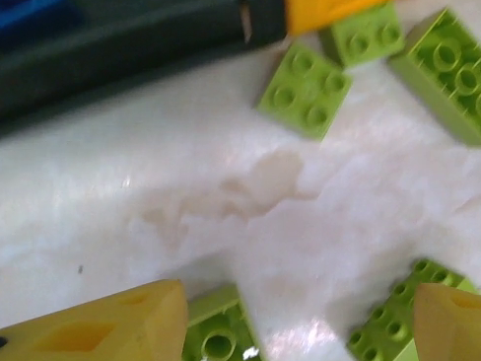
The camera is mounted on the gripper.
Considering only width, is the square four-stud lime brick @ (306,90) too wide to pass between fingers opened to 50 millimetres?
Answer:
No.
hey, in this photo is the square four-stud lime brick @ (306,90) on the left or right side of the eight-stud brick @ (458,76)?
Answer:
left
